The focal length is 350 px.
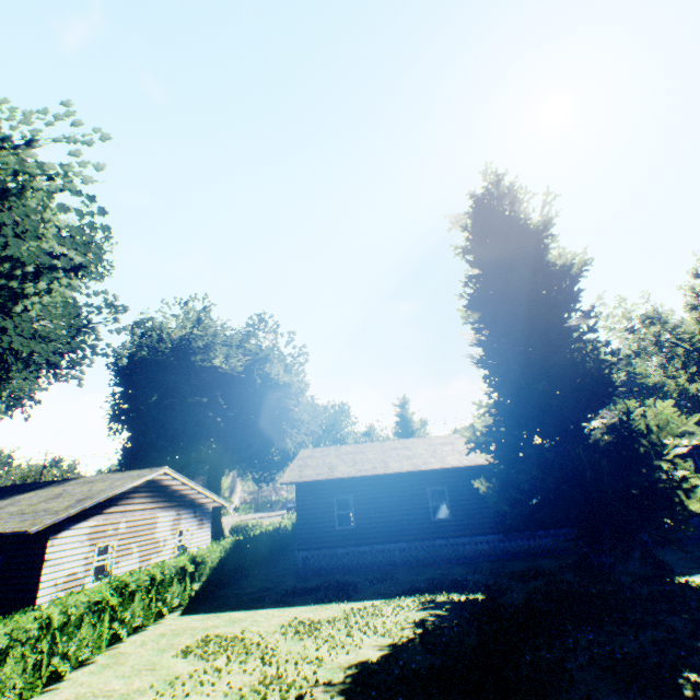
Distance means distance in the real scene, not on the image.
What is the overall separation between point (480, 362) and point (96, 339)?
22059 millimetres

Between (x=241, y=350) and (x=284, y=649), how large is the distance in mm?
29454

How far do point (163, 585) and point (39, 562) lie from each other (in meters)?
4.66

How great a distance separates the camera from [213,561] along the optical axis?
53.0 feet

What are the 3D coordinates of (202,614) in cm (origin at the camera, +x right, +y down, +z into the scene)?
(-558, 1002, 1328)

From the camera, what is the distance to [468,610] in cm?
1108

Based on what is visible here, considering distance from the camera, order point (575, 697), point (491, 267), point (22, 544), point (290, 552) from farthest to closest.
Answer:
point (290, 552)
point (491, 267)
point (22, 544)
point (575, 697)

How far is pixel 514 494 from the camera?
14.5 metres

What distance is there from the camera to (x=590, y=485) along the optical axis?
13188mm

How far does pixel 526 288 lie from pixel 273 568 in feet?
66.6

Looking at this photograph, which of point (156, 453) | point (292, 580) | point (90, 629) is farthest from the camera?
point (156, 453)

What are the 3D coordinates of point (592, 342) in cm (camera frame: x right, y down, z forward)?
(1000, -29, 1445)

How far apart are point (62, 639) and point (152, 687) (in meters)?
2.93

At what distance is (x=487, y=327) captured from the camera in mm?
16906

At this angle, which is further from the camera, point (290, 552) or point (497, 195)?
point (290, 552)

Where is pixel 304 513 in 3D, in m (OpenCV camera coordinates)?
(-2.43, 8.76, 18.75)

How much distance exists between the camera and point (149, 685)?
27.6 feet

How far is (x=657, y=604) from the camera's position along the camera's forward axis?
1032cm

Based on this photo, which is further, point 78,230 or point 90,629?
point 78,230

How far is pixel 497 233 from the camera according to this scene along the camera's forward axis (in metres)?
17.7

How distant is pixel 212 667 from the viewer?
8969 millimetres

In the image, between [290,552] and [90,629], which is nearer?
[90,629]

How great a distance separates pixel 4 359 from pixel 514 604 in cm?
2019
